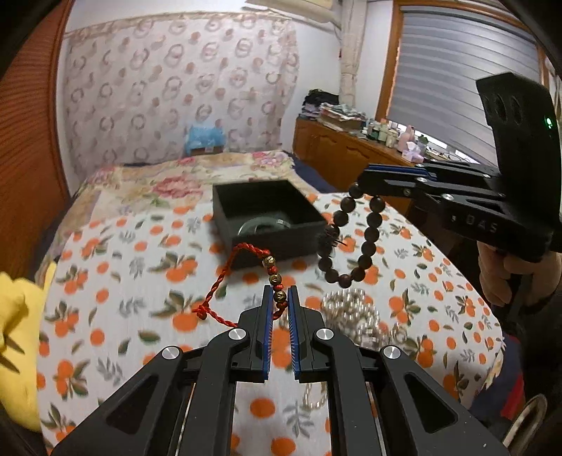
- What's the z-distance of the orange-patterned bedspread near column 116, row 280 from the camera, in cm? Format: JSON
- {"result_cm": 21.1}
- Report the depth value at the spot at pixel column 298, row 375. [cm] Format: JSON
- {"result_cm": 6.7}
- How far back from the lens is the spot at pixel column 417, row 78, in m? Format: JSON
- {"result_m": 1.185}
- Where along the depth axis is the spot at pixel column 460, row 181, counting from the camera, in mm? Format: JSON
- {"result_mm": 126}
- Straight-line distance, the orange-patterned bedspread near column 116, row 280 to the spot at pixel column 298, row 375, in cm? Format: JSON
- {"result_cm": 25.8}
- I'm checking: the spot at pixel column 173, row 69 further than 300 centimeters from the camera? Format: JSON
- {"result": false}
